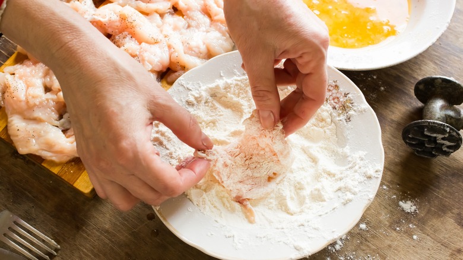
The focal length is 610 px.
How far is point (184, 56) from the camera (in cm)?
61.4
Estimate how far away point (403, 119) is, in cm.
60.5
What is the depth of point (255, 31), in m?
0.47
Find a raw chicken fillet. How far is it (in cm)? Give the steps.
Pixel: (251, 163)
Opposite edges: (228, 193), (281, 123)
Apparent span = sqrt((281 - 228)^2 + (193 - 123)^2) = 88 px
Actual span ≈ 7.5 cm
Depth = focal length * actual span / apparent span = 610 * 7.5 / 88 = 52.0 cm
